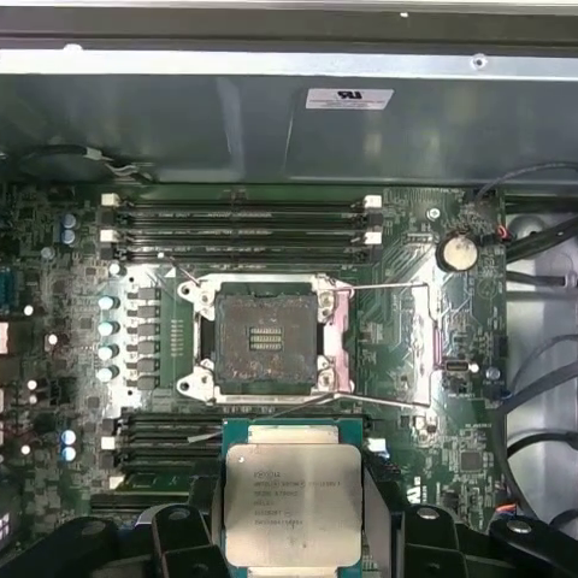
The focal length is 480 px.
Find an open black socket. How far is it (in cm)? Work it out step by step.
Position in the image: (266, 340)
Edges: (200, 339), (320, 339)
Size in pixels = 320 - 200 = 120 px
Actual size ~ 7.0 cm
Depth = focal length * actual size / size in pixels = 480 * 7.0 / 120 = 28.0 cm
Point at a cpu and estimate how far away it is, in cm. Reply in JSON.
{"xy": [290, 494], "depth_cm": 14.4}
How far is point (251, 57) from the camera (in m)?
0.13
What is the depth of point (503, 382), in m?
0.28
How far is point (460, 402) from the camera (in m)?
0.28
